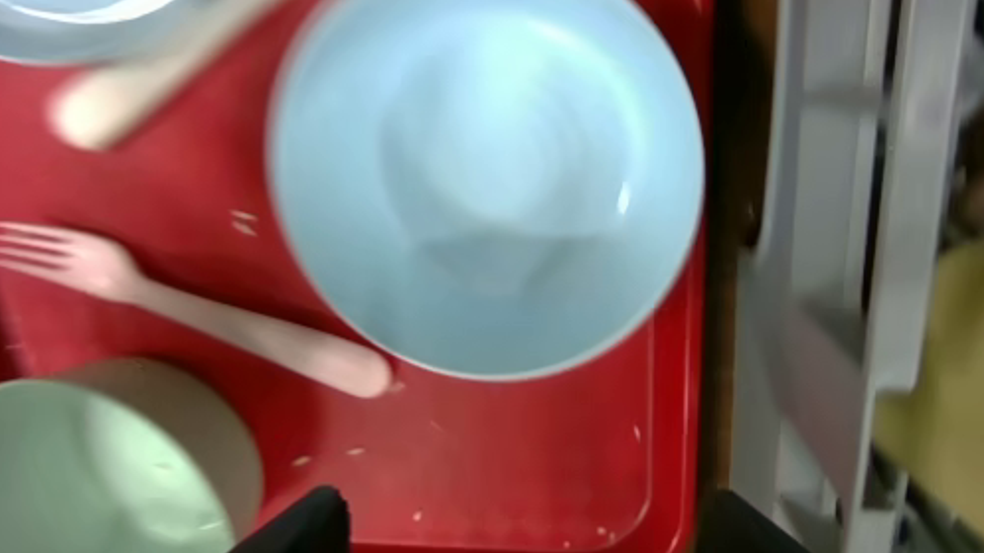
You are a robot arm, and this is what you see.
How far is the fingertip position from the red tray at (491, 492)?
The gap is 177 mm.
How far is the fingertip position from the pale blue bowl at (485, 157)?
The gap is 145 mm.
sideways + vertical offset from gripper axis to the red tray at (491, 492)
You'd move 13 mm to the left and 117 mm down.
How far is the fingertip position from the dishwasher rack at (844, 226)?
The gap is 109 mm.
